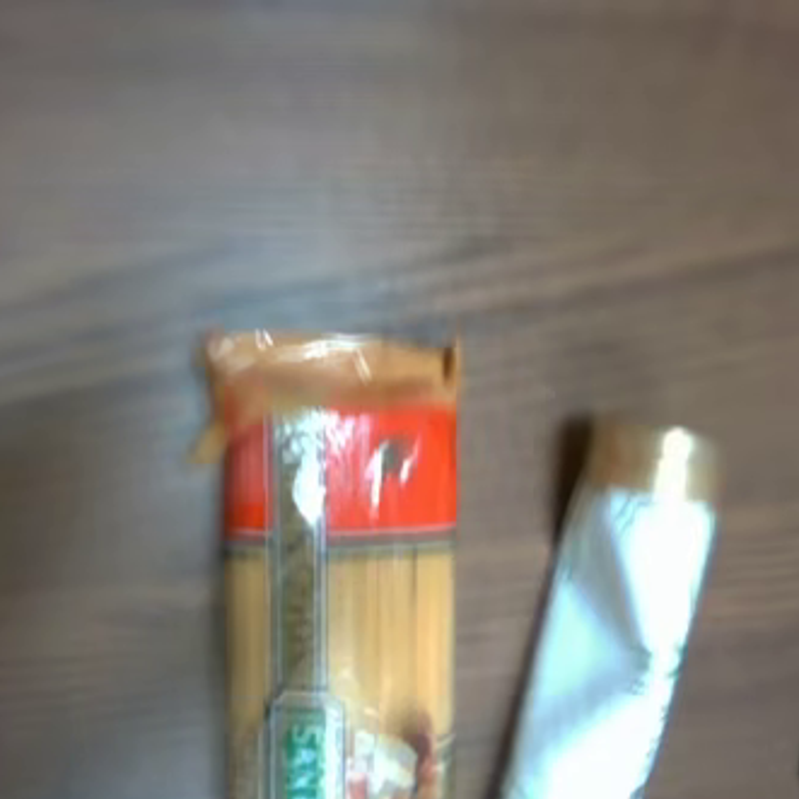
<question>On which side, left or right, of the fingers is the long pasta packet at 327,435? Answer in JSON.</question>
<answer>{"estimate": "left"}</answer>
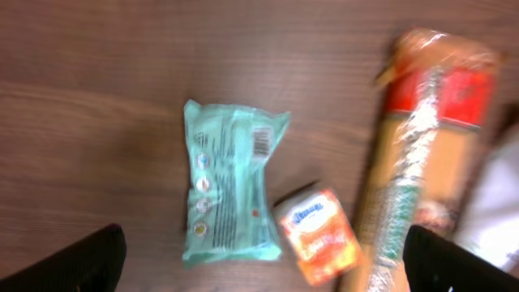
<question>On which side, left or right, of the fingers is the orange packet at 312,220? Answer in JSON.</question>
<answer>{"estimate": "right"}</answer>
